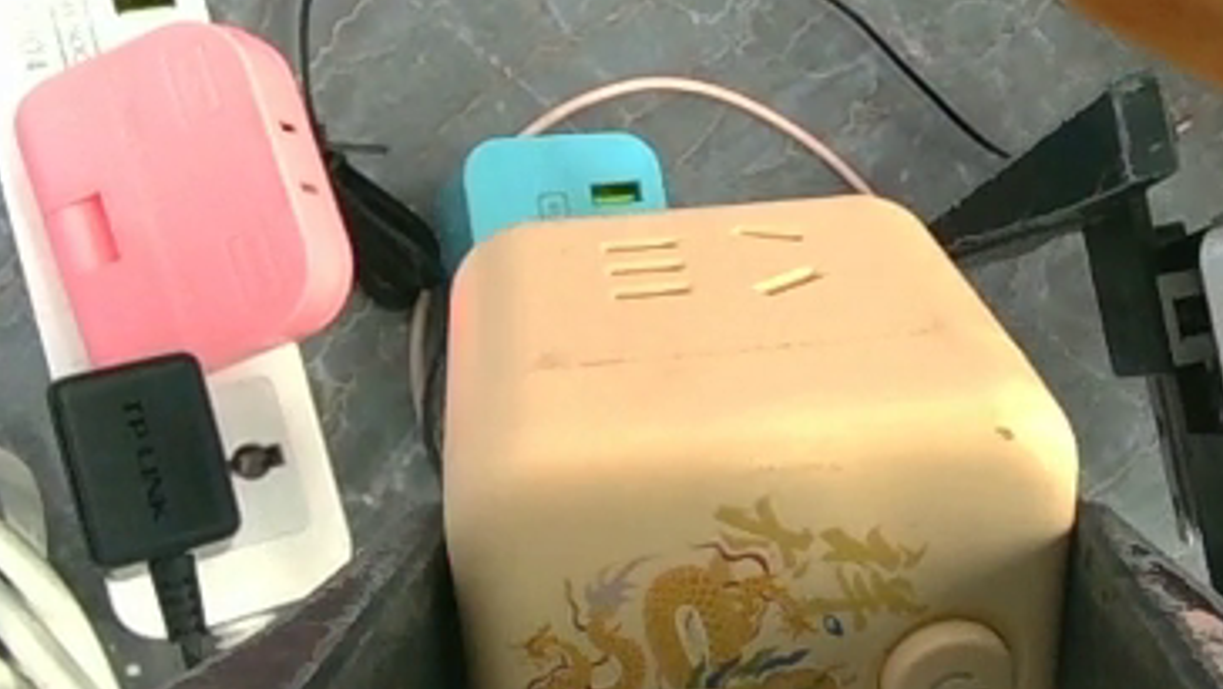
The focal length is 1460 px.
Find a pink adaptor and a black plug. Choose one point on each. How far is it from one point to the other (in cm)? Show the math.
Pink adaptor: pixel (162, 132), depth ≈ 28.0 cm
Black plug: pixel (136, 418), depth ≈ 25.3 cm
Offset in the image plane ≈ 5.4 cm
Depth offset = 28.0 − 25.3 = 2.7 cm
Distance = √(offset in the image plane² + depth offset²) = √(5.4² + 2.7²) = 6.0 cm
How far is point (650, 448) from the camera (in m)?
0.121
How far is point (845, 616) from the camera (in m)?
0.128
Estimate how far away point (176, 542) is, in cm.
25.1
